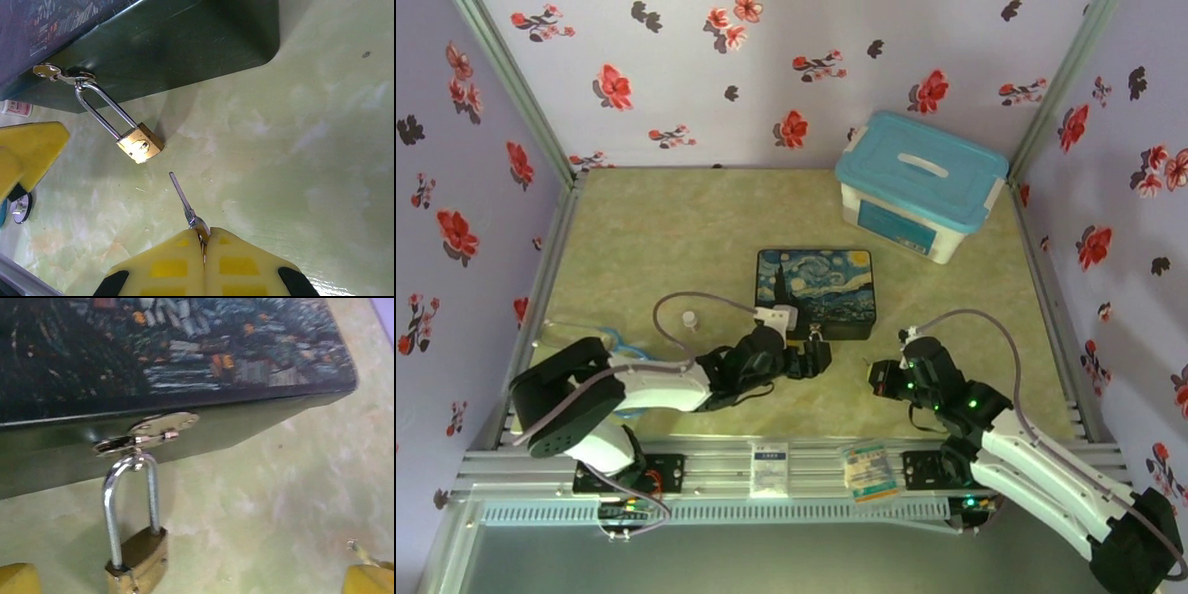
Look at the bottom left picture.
Is the hasp near 146,432 nearer than 6cm to the camera or not? Answer in JSON.
=> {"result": false}
The spot at 93,395 or the tiny brass padlock near 138,562: which one is farther away from the camera? Answer in JSON.
=> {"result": "tiny brass padlock near 138,562"}
Compute the depth of the spot at 353,476 in camera coordinates. Report lengths in cm. Answer in JSON.
=> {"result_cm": 31.6}
Checking: how far is the spot at 385,526 from my camera right now (cm)? Answer in JSON.
=> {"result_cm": 32.2}
i need the depth for the spot at 282,445
Report lengths in cm. Answer in JSON.
=> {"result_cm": 26.6}
Along the viewing direction, how far away is the spot at 142,505 (cm)? Answer in JSON.
=> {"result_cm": 17.4}
What depth does the camera see the spot at 36,372 at (cm)? Answer in JSON.
=> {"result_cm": 7.2}
Need depth of the spot at 326,498 from the camera. Report lengths in cm. Answer in JSON.
=> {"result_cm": 27.8}
